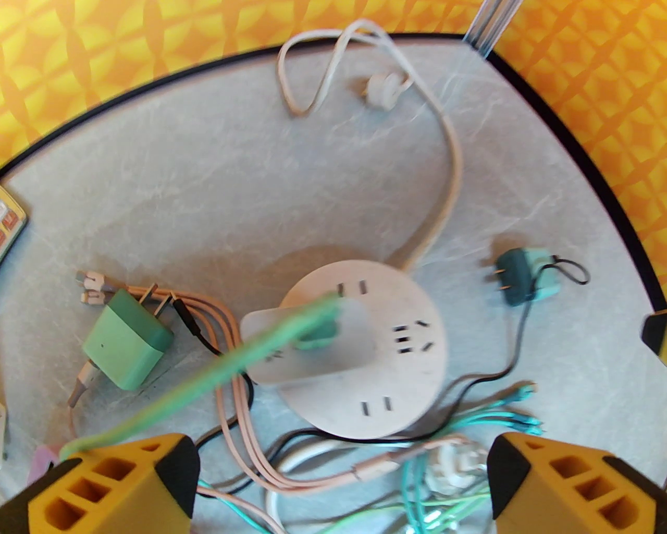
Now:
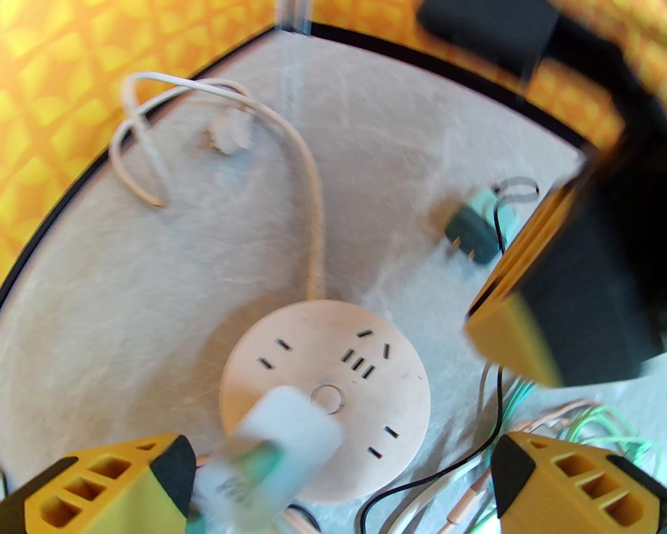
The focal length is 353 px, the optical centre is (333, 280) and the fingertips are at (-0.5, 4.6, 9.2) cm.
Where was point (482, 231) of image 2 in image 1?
[523, 277]
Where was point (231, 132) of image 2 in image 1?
[383, 91]
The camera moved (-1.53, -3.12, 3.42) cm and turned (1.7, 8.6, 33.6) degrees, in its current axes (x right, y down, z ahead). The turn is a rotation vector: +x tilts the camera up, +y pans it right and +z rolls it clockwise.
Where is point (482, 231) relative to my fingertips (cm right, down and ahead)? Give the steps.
Match in image 1: (523, 277)
Lens distortion: too large to triangulate
Depth ~ 21.6 cm
Right of the camera ~ 9.8 cm
Down from the camera ~ -3.2 cm
From the fingertips = (right, down, depth) - fingertips = (9.8, -3.2, 21.6) - (-0.5, 4.6, 9.2) = (10.3, -7.8, 12.4) cm
If I closed now, would that point be between the fingertips? no
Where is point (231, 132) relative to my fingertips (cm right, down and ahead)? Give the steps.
Match in image 1: (383, 91)
Lens distortion: too large to triangulate
Depth ~ 23.3 cm
Right of the camera ~ -7.6 cm
Down from the camera ~ -10.9 cm
From the fingertips = (right, down, depth) - fingertips = (-7.6, -10.9, 23.3) - (-0.5, 4.6, 9.2) = (-7.1, -15.5, 14.1) cm
If I closed now, would that point be between the fingertips? no
